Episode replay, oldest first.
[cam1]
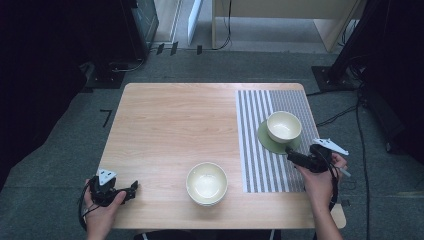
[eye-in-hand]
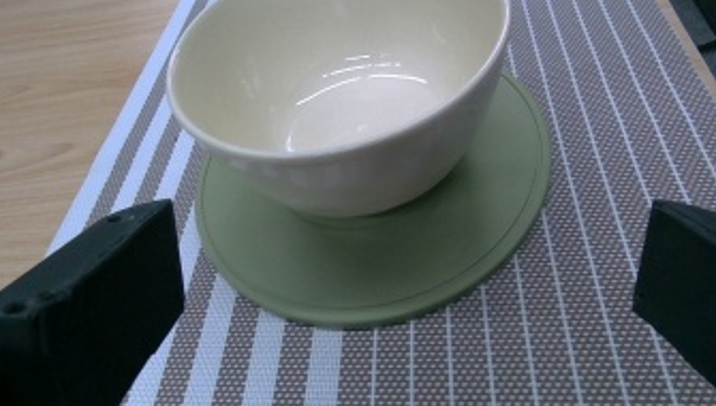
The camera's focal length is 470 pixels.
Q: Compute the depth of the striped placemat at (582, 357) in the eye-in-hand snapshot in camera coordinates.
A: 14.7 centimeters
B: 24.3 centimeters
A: A: 14.7 centimeters
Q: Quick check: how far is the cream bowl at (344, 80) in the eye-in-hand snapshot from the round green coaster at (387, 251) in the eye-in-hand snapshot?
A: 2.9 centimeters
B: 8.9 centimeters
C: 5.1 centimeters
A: B: 8.9 centimeters
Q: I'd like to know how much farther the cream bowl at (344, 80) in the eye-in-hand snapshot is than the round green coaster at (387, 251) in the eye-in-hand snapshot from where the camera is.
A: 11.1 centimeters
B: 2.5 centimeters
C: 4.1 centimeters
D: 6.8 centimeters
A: C: 4.1 centimeters
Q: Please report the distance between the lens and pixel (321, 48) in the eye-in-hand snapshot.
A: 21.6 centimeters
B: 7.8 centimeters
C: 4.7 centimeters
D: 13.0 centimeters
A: A: 21.6 centimeters
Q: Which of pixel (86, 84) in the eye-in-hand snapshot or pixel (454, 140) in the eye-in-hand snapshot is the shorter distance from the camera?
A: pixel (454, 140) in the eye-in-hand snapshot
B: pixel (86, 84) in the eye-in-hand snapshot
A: A: pixel (454, 140) in the eye-in-hand snapshot
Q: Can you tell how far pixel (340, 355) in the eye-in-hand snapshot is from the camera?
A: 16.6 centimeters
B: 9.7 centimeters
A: A: 16.6 centimeters
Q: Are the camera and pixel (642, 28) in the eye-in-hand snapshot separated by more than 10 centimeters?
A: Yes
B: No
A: A: Yes
